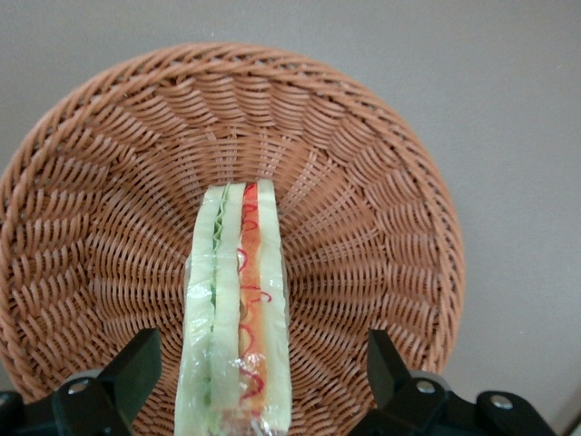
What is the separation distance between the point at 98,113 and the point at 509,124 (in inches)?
10.92

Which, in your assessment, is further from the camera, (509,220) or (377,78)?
(509,220)

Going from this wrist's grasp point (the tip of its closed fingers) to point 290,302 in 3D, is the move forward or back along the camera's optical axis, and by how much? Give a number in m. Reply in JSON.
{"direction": "forward", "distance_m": 0.101}

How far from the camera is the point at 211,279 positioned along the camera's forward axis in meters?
0.179

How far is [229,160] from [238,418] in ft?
0.526

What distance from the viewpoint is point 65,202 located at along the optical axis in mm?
229

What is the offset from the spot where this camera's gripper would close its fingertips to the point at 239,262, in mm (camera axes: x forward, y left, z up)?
(22, 16, 31)

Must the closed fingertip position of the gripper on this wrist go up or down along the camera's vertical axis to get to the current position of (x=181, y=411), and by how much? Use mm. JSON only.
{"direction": "down", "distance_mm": 28}

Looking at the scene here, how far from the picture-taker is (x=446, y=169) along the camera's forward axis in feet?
0.859

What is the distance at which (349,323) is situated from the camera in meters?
0.266

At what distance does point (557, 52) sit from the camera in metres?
0.250

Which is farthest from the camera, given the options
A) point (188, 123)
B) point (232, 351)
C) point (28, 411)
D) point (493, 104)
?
point (493, 104)

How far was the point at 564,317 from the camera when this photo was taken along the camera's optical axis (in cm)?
28.7

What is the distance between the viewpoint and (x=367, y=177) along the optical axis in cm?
23.9

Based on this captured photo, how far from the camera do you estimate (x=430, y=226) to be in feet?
0.714

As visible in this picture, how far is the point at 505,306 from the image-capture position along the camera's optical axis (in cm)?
28.3

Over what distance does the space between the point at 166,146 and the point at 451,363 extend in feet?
0.920

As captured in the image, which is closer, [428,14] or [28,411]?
[28,411]

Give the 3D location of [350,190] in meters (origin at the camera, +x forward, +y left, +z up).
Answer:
(0.250, -0.041, 0.023)

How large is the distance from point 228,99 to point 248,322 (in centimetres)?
13.6

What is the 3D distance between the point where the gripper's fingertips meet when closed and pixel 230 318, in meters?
0.019

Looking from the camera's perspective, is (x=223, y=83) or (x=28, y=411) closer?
(x=28, y=411)

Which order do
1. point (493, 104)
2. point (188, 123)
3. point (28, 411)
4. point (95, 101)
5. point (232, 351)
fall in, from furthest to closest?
point (493, 104) → point (188, 123) → point (95, 101) → point (232, 351) → point (28, 411)

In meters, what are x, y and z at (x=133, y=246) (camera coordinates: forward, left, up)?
(0.251, 0.114, -0.017)

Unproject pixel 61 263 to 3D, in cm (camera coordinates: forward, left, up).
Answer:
(24.1, 16.0, -2.8)

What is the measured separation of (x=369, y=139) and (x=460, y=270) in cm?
9.9

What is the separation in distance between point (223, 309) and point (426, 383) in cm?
9.7
